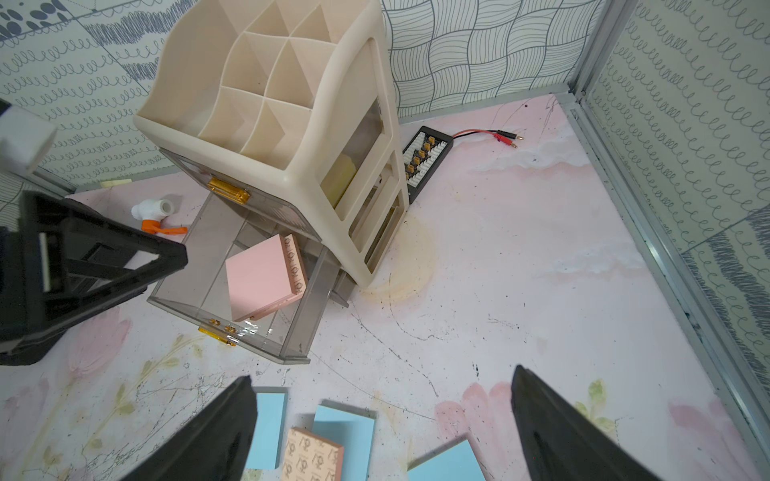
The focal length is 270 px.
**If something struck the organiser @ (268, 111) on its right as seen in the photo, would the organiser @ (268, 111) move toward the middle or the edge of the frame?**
the edge

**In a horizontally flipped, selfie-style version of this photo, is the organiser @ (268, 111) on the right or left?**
right

